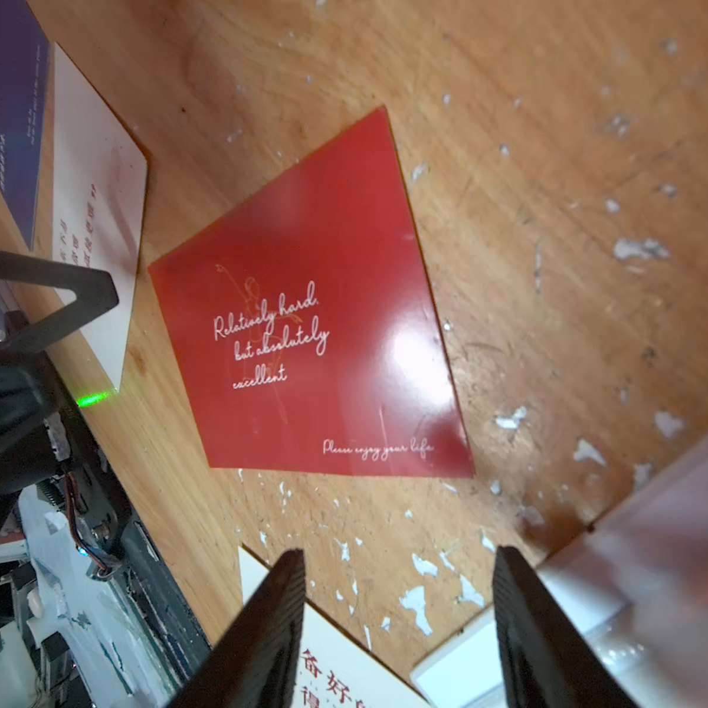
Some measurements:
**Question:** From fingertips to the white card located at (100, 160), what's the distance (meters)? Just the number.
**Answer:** 0.219

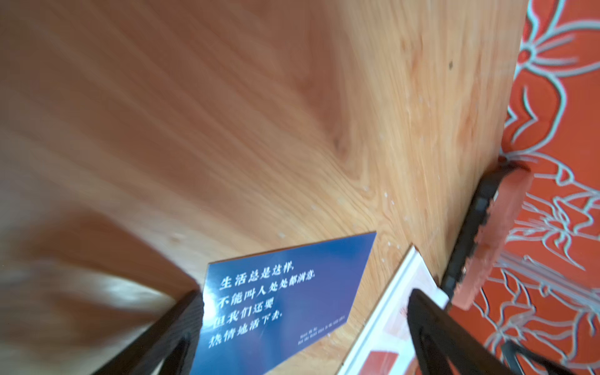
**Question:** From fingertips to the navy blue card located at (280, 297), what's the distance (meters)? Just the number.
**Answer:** 0.040

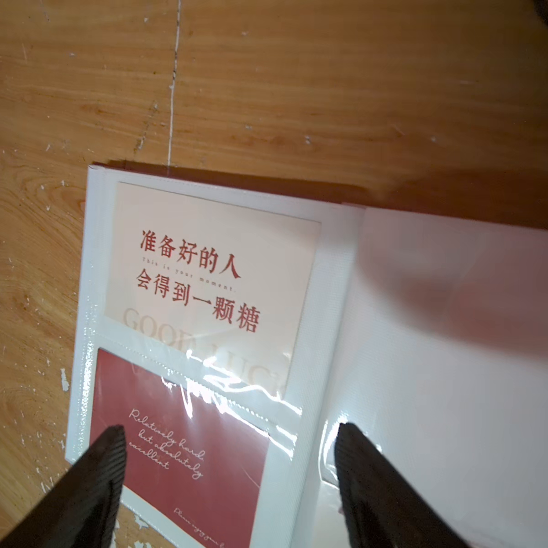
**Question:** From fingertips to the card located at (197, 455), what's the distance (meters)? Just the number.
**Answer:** 0.130

